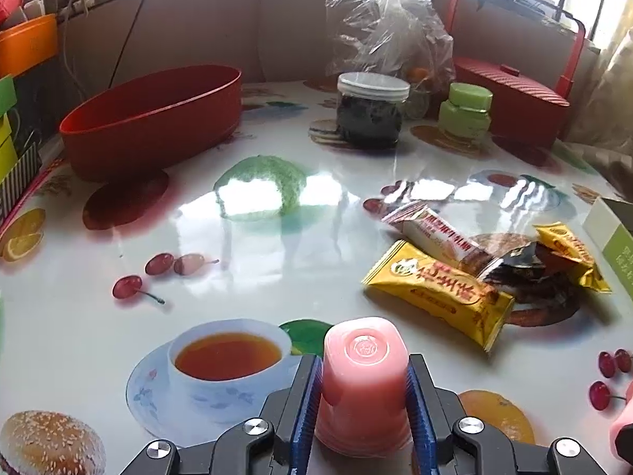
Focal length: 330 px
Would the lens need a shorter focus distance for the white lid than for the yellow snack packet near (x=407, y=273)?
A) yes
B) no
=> B
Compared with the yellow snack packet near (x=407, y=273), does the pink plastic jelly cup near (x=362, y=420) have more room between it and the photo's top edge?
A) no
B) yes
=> B
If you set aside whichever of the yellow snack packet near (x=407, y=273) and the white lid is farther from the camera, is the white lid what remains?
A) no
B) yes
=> A
